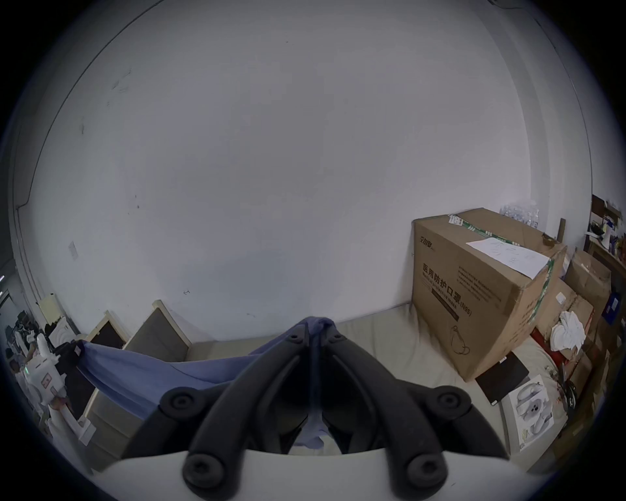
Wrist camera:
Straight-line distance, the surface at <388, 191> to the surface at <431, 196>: 24.4 cm.
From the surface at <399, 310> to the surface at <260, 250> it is 82.1 cm.
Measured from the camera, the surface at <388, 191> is 74.0 cm away.
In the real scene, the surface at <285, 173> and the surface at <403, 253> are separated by 66.9 cm, point to point.
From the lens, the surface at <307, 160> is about 67.5 cm away.
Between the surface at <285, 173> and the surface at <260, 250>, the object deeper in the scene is the surface at <260, 250>.
